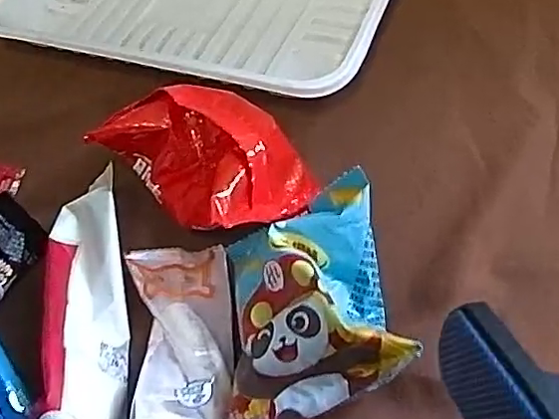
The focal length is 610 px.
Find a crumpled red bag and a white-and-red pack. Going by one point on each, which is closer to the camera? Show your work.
Crumpled red bag: at (206, 162), depth ≈ 26.8 cm
White-and-red pack: at (77, 371), depth ≈ 21.7 cm
Comparison: 21.7 < 26.8
Closer: white-and-red pack
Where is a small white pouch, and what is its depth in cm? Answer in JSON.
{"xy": [186, 361], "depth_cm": 22.7}
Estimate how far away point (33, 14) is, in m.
0.448
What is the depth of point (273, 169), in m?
0.263
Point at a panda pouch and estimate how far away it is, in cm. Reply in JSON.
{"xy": [306, 321], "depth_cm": 19.2}
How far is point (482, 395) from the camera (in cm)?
8.5
